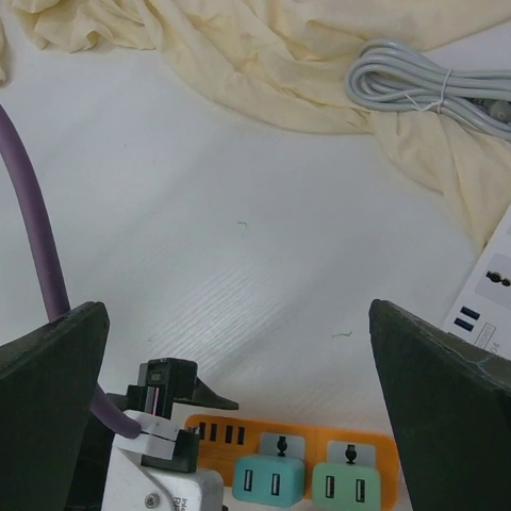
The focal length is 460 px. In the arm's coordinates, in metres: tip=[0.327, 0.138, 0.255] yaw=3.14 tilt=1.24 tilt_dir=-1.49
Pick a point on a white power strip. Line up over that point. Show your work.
White power strip: pixel (491, 316)
Spot straight below the gripper: (311, 374)
Error right in the image ≈ 0.130 m
Error up in the image ≈ 0.033 m
Image right, in the arm's axes = (cos(yaw), sin(yaw)) = (cos(3.14), sin(3.14)) = (-1.000, 0.002)
Image up, in the arm's axes = (-sin(yaw), cos(yaw)) = (-0.002, -1.000)
Move = error right × image right + error up × image up = 0.130 × (-1.000, 0.002) + 0.033 × (-0.002, -1.000) = (-0.130, -0.033) m
Goal = tip + move = (0.327, 0.138) + (-0.130, -0.033) = (0.197, 0.105) m
Distance to move = √((-0.130)² + (-0.033)²) = 0.134 m
Lined up before moving (within 0.02 m)? 0.134 ≥ 0.02, so no
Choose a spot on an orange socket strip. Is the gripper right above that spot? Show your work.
Orange socket strip: pixel (230, 435)
Spot straight below the gripper: (311, 374)
Error right in the image ≈ -0.061 m
Error up in the image ≈ -0.045 m
Image right, in the arm's axes = (cos(yaw), sin(yaw)) = (cos(3.14), sin(3.14)) = (-1.000, 0.002)
Image up, in the arm's axes = (-sin(yaw), cos(yaw)) = (-0.002, -1.000)
Move = error right × image right + error up × image up = -0.061 × (-1.000, 0.002) + (-0.045) × (-0.002, -1.000) = (0.061, 0.045) m
Goal = tip + move = (0.327, 0.138) + (0.061, 0.045) = (0.388, 0.183) m
Distance to move = √(0.061² + 0.045²) = 0.076 m
Lined up (within 0.02 m)? 0.076 ≥ 0.02, so no
